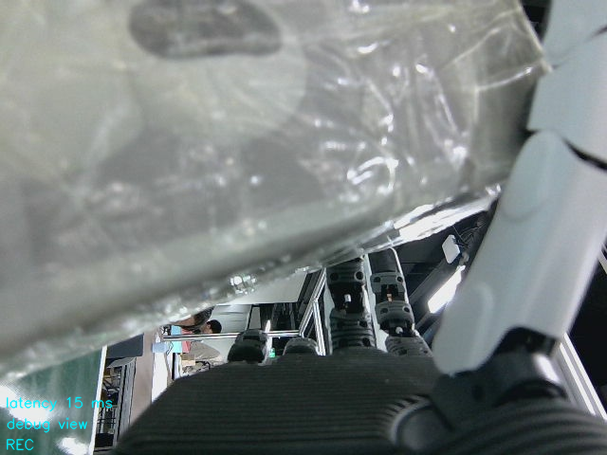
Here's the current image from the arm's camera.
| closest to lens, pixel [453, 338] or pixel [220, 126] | Pixel [453, 338] |
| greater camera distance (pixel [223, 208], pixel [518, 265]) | Pixel [223, 208] |
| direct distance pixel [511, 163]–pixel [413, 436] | 67 mm |
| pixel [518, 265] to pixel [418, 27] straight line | 71 mm |
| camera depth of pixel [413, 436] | 77 mm |
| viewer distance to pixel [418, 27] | 115 mm |
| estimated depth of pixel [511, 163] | 106 mm |
